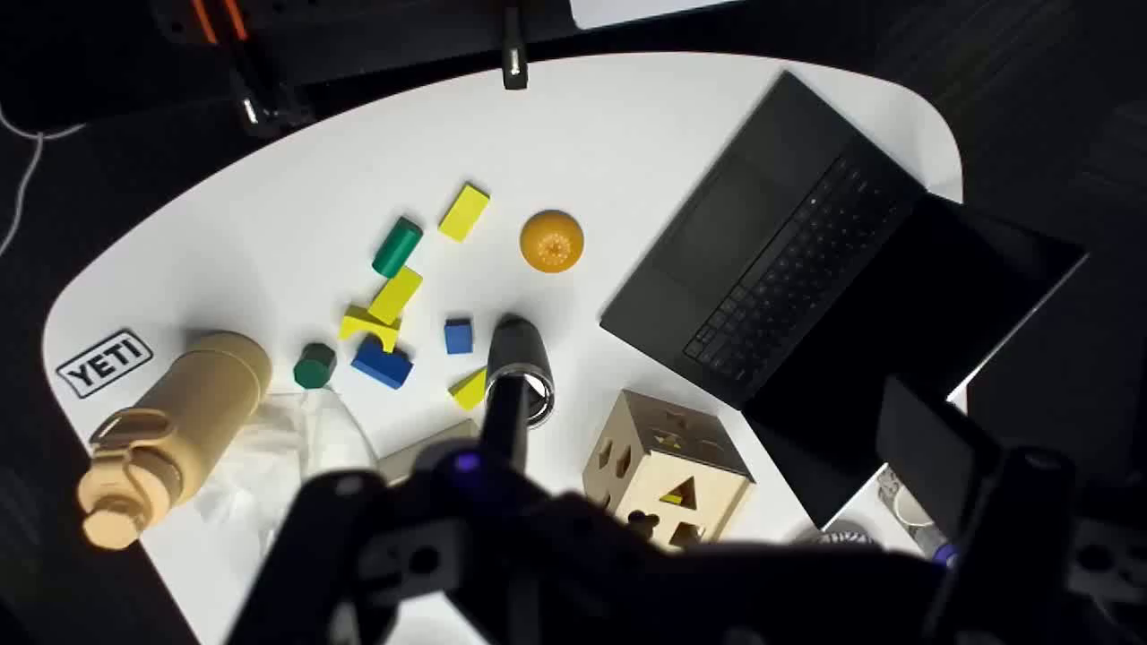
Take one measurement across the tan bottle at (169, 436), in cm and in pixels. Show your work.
Actual size: about 9.7 cm
Edges: (138, 401), (205, 478)
Size in the image = sqrt((205 - 138)^2 + (478 - 401)^2) = 102 px
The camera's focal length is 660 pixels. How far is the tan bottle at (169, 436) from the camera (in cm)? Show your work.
Distance from the camera = focal length * actual size / size in the image = 660 * 9.7 / 102 = 62.8 cm
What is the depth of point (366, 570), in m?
0.10
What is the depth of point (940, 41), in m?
1.47
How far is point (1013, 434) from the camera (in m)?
1.93
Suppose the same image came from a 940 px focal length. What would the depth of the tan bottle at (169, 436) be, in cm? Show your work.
Distance from the camera = focal length * actual size / size in the image = 940 * 9.7 / 102 = 89.4 cm
